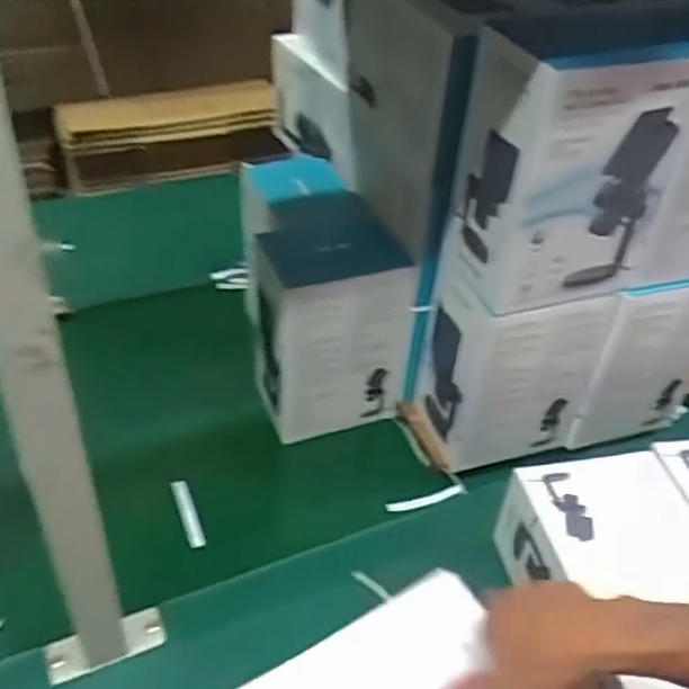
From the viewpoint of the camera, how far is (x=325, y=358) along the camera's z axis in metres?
0.81

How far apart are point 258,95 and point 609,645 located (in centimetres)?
109.7

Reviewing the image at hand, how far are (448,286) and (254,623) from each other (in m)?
0.38

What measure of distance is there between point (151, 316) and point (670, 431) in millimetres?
711

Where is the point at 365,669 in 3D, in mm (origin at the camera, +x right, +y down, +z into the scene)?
(16, 244, 552)

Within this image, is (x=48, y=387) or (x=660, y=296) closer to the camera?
(x=48, y=387)

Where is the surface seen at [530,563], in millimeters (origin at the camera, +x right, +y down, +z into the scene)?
(175, 206, 691)

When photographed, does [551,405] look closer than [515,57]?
No

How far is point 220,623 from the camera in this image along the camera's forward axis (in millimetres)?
685

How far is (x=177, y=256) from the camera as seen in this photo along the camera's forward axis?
136.7 cm

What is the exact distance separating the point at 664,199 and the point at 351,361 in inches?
14.18

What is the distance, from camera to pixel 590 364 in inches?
29.57

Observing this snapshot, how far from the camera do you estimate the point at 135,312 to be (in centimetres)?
105.5

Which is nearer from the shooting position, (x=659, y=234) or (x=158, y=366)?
(x=659, y=234)

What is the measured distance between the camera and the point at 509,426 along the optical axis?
788 millimetres

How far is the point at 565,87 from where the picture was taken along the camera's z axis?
519 mm

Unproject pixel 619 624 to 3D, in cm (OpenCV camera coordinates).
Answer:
(17.1, 17.3, 45.6)

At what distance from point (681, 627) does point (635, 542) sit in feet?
0.72

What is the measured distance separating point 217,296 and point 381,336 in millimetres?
363

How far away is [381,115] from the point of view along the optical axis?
2.640 ft

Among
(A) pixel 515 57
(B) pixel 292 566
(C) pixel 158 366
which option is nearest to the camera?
(A) pixel 515 57

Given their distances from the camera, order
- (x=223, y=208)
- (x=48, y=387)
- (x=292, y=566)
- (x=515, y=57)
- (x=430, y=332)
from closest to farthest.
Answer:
(x=48, y=387)
(x=515, y=57)
(x=292, y=566)
(x=430, y=332)
(x=223, y=208)

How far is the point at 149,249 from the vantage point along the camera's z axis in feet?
4.46
